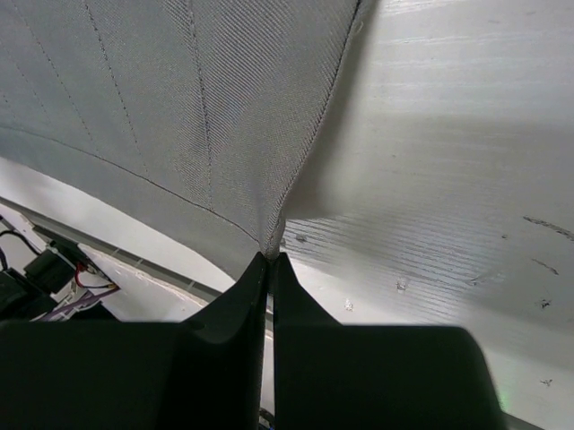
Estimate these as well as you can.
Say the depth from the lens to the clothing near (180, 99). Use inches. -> That's 5.5in.
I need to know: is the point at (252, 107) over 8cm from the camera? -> yes
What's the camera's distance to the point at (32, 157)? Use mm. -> Looks like 302mm.
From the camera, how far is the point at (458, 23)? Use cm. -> Somewhere near 7.4cm.
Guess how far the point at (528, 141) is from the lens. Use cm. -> 8.4cm.
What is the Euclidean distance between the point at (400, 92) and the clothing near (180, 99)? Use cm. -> It's about 8.7cm.
